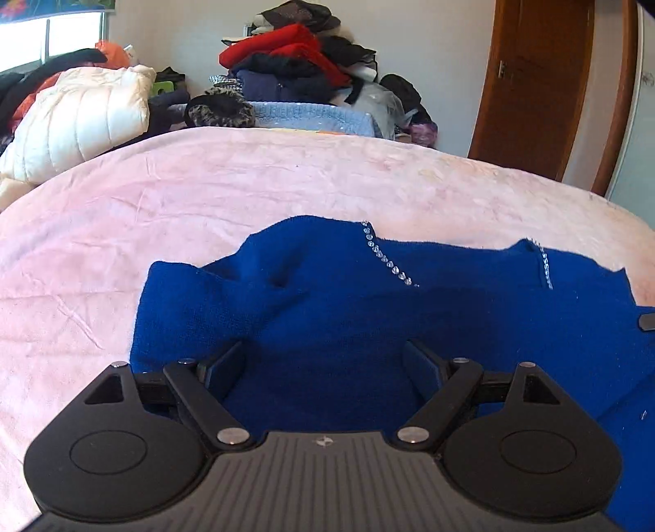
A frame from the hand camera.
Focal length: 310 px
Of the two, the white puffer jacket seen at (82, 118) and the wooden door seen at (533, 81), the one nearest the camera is the white puffer jacket.
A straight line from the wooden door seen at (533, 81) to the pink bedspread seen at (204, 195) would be 2.49 m long.
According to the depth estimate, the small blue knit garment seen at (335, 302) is 0.17 m from the camera.
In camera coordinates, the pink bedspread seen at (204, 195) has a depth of 0.28 m.
